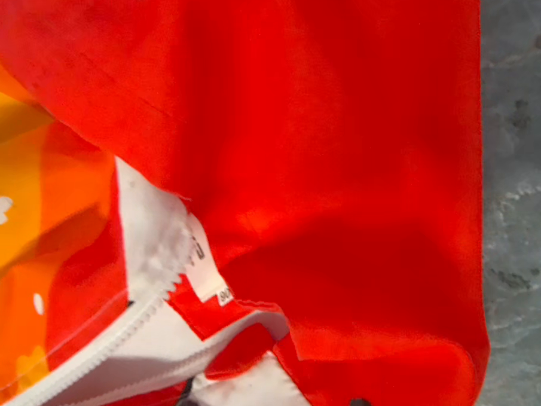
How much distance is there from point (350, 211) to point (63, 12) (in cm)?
11.6

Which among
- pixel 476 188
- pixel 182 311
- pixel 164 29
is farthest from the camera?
pixel 182 311

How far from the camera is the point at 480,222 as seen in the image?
5.84 inches

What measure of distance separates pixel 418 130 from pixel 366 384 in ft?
0.300

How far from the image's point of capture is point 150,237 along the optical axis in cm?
13.3

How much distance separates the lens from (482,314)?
151 mm

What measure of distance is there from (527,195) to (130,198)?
0.141m

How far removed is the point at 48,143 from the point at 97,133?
0.163 ft

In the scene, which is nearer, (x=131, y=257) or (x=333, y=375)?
(x=131, y=257)

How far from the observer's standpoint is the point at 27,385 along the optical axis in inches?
6.08

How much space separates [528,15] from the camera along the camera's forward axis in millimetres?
142

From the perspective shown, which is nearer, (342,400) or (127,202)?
(127,202)

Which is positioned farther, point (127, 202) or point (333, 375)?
point (333, 375)

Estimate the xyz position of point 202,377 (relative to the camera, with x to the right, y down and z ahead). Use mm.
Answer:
(-29, 71, 176)

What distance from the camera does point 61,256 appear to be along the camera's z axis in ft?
0.519

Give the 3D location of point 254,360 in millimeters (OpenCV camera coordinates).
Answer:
(-6, 62, 172)

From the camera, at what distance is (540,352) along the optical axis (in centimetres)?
15.2

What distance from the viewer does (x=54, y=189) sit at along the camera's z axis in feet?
0.524

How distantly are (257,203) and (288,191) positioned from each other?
13 mm

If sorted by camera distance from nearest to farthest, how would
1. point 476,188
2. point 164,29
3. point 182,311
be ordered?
point 164,29
point 476,188
point 182,311

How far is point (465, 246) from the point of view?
0.149 metres

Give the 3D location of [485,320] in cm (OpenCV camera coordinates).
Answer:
(8.3, 4.2, 15.6)

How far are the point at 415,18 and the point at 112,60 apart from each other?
0.107 meters
